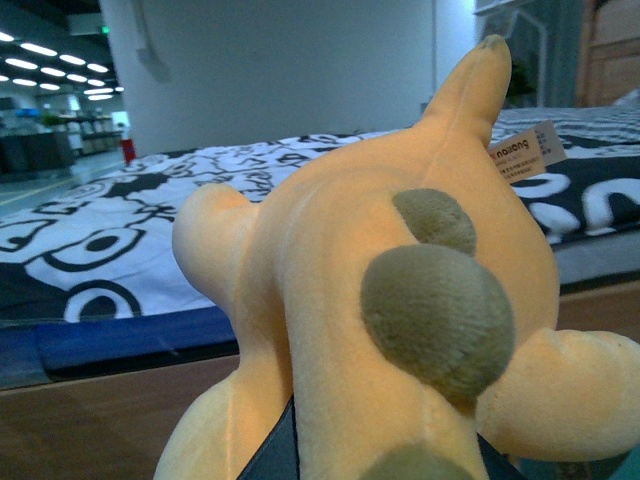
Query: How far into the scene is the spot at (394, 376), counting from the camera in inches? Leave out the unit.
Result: 2.4
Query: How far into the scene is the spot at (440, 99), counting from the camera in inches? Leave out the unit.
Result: 6.8
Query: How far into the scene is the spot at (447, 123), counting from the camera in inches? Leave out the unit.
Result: 6.5
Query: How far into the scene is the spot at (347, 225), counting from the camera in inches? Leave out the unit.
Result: 3.0
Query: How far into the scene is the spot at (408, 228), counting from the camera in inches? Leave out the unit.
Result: 3.0
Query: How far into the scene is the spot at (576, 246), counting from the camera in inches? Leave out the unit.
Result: 15.2
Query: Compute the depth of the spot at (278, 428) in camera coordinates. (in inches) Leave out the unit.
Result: 2.6
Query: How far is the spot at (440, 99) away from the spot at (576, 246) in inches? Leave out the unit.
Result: 11.8
